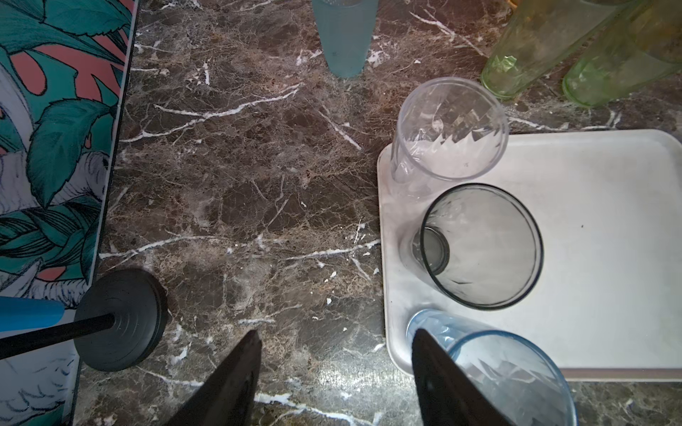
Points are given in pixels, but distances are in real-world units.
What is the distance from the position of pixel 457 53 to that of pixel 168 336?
54.3 cm

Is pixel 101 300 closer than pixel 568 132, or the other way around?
pixel 101 300

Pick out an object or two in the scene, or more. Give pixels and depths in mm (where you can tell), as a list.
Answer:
- blue glass [508, 373]
- tray [609, 228]: 293 mm

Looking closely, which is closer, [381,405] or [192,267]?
[381,405]

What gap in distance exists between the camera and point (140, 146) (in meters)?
0.361

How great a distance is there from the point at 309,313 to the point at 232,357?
23.4 centimetres

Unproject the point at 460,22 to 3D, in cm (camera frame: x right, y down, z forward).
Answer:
(19.5, -26.6, 36.8)

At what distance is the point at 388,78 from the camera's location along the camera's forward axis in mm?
357

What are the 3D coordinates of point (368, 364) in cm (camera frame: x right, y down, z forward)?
(4.0, 17.5, 28.4)

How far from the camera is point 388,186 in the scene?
320 millimetres

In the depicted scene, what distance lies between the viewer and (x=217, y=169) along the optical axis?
1.131 ft

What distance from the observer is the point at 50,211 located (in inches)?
12.86

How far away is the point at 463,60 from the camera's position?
0.355 metres

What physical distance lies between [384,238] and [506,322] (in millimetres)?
166

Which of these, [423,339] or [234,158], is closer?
[423,339]

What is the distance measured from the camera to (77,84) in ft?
1.210

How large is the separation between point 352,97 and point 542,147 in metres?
0.267

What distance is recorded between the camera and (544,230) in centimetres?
29.8
